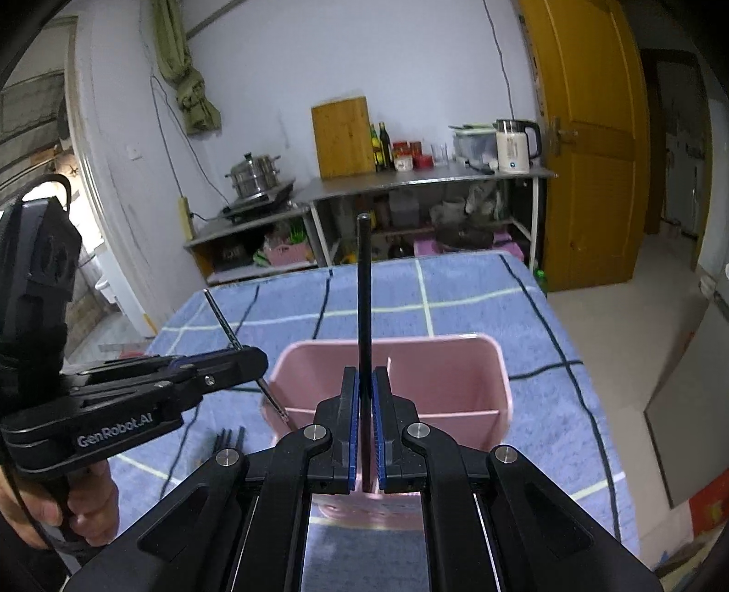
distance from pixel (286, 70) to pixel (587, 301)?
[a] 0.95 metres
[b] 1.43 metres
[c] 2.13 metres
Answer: c
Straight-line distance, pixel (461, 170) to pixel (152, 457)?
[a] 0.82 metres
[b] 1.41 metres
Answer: b
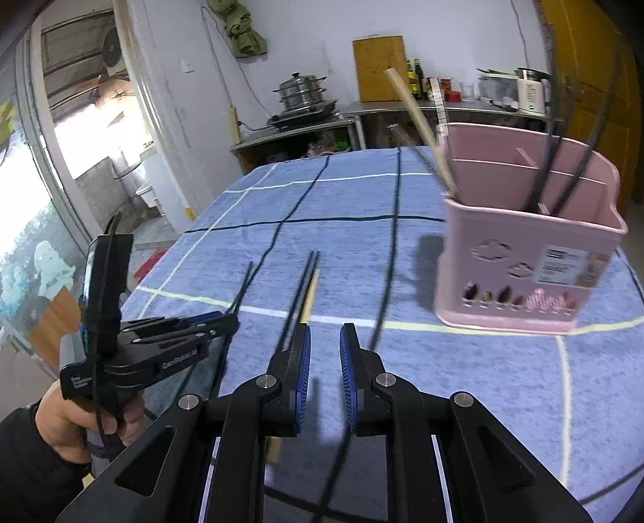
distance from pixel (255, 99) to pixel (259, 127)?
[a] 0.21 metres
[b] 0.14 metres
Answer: a
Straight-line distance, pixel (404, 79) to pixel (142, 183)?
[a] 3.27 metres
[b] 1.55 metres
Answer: a
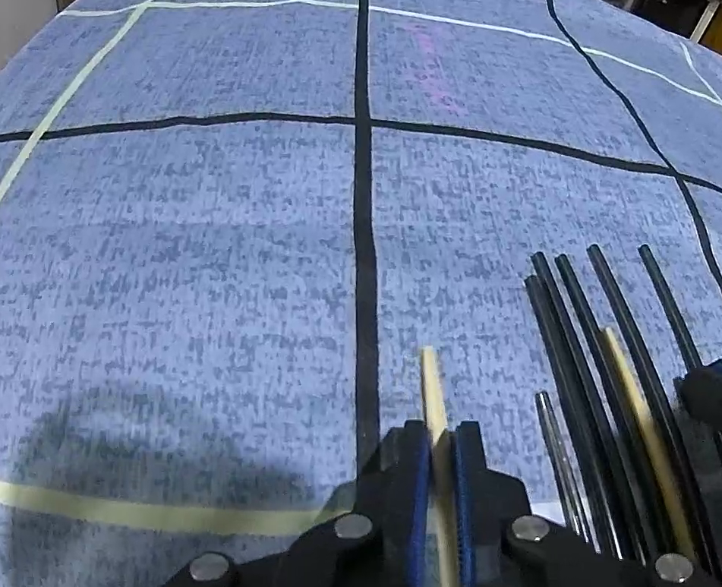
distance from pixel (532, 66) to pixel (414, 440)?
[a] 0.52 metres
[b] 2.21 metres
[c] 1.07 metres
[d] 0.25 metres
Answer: d
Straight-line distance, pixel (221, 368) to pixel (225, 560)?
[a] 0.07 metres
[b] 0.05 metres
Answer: a
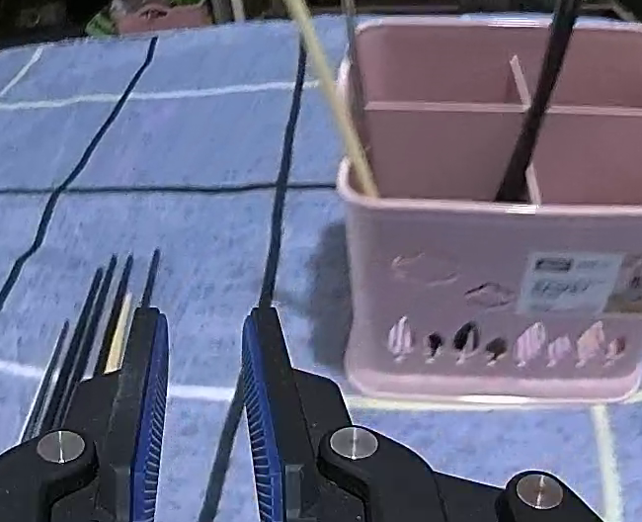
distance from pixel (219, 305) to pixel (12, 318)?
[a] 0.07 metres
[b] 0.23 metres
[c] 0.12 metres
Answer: c
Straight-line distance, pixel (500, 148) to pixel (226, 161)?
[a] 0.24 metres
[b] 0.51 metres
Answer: a
